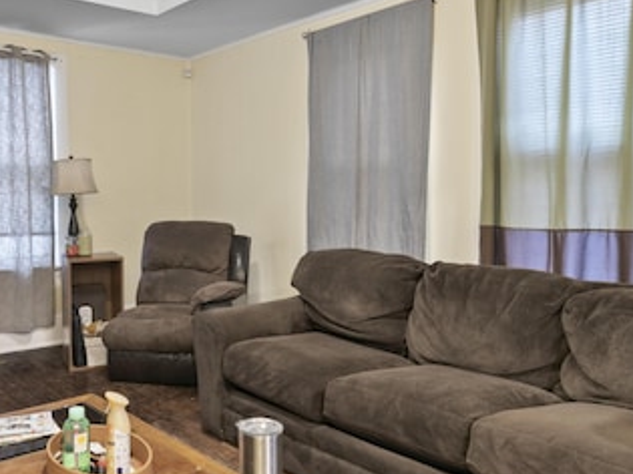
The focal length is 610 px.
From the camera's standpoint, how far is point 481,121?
139 inches

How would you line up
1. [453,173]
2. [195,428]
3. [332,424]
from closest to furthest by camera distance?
[332,424], [195,428], [453,173]

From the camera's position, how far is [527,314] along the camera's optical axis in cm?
273

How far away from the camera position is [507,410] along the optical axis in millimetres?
2312

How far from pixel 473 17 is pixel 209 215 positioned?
273 cm

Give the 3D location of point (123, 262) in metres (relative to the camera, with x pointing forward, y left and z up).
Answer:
(4.75, 1.56, -0.21)

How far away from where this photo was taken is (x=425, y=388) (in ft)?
7.94

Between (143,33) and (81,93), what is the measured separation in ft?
2.43

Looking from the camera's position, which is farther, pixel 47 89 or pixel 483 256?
pixel 47 89

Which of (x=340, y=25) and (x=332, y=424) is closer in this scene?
(x=332, y=424)

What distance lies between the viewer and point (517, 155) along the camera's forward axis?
341 centimetres

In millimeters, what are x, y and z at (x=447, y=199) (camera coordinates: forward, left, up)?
(3782, -726, 232)

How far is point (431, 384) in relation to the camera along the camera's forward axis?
8.09ft

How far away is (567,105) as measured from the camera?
3204 millimetres

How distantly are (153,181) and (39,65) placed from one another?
1.43m

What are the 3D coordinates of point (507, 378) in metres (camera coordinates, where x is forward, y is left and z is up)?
(2.70, -0.73, -0.55)

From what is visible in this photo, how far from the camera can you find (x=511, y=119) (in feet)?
11.2

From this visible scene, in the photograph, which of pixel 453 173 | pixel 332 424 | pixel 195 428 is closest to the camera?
pixel 332 424

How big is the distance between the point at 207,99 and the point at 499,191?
2787 mm

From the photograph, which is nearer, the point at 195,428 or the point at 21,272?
the point at 195,428

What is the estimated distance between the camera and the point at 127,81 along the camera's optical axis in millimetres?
4965

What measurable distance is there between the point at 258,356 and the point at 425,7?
227 centimetres

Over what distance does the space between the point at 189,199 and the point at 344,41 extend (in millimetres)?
2203
